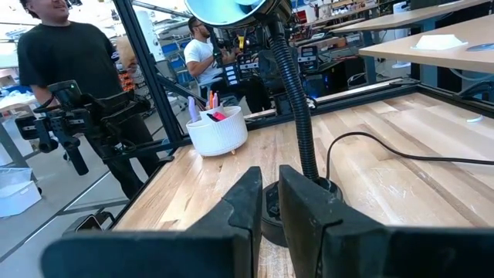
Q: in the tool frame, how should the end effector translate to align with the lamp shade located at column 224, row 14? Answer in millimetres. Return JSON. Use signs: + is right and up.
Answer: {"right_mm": -37, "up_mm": 88}
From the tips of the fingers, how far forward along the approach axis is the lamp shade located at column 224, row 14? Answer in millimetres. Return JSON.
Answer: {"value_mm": 216}
